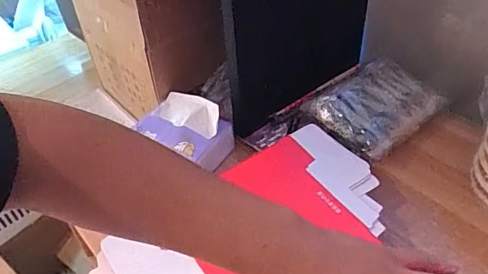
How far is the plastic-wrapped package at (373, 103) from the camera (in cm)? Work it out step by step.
Opposite edges: (301, 108), (445, 99)
True size ≈ 23.1 cm
Size in the image = √((445 − 301)² + (108 − 99)²) = 144 px
Focal length ≈ 440 px
Depth = focal length × true size / size in the image = 440 × 23.1 / 144 = 70.6 cm
